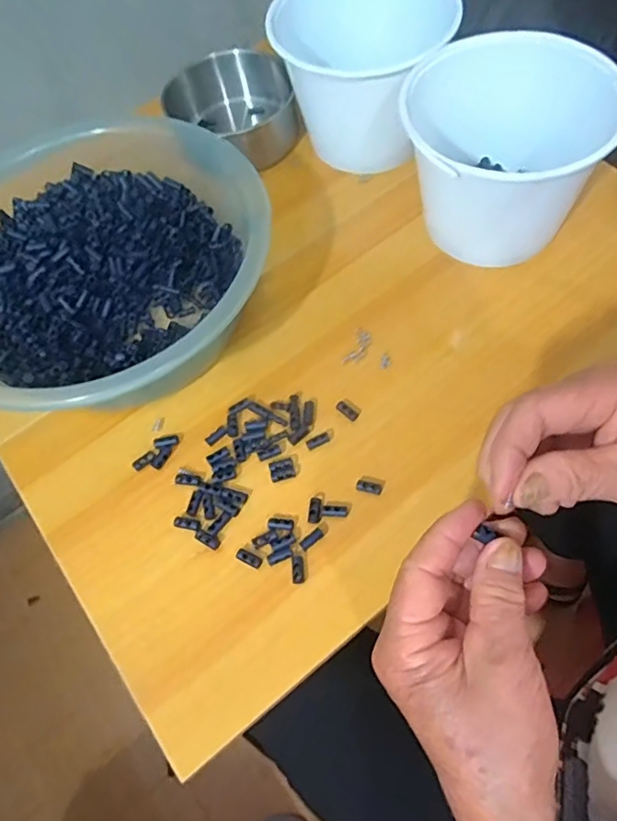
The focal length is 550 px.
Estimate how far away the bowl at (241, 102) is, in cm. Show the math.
Opposite edges: (180, 70), (298, 142)
Real span ≈ 13.9 cm
Span in pixels = √((298 - 180)² + (142 - 70)²) = 138 px
Distance = focal length · real span / span in pixels = 550 · 13.9 / 138 = 55.4 cm
